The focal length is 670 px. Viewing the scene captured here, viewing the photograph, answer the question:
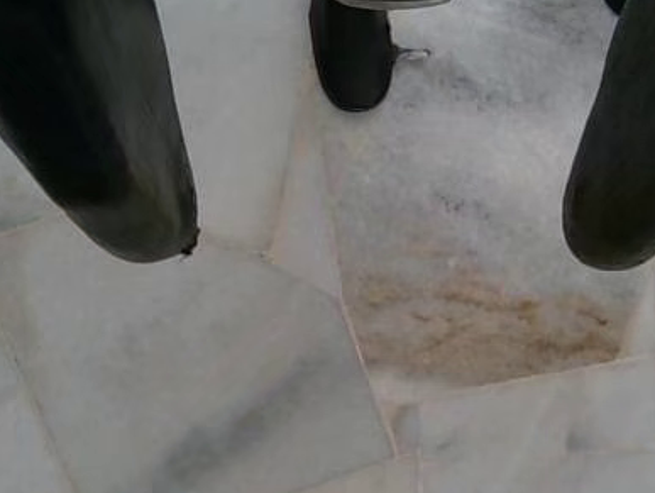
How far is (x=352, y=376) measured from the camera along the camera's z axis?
0.664m

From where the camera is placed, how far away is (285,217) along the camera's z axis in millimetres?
657

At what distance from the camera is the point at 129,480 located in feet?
2.213

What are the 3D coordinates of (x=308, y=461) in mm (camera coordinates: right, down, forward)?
(-19, 220, 668)

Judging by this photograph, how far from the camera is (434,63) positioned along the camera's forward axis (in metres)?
0.651

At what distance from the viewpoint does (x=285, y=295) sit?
661mm

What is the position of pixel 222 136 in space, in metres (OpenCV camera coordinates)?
(-0.099, -0.103, 0.654)

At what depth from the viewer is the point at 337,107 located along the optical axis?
2.136 feet

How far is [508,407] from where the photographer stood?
0.663 meters

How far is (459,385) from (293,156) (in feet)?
0.922

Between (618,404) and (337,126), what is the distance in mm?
403

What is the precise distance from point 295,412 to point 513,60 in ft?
1.337

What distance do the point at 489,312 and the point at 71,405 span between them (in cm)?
43.0

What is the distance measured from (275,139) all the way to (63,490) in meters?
0.414

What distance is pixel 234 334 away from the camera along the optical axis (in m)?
0.664

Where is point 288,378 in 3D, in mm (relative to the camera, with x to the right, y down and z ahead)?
(-39, 133, 665)

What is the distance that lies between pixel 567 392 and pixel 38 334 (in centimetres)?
53.7

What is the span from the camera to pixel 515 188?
65.6cm
